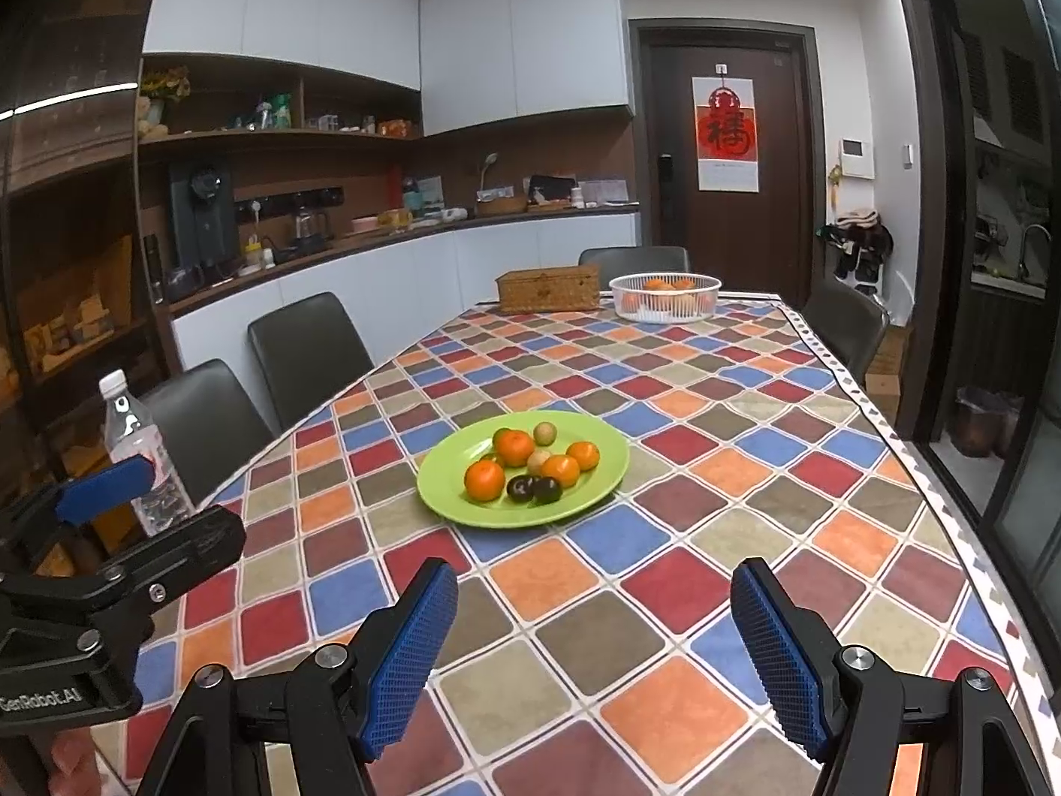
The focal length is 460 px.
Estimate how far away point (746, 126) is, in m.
2.02
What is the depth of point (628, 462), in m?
0.50
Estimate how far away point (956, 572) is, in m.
0.30
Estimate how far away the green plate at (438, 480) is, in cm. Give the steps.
Actual span ≈ 22.0 cm
Opposite edges: (416, 482), (628, 457)
Span in pixels = sqrt((628 - 416)^2 + (482 - 457)^2) = 213 px
Depth = focal length * actual span / span in pixels = 460 * 22.0 / 213 = 47.5 cm
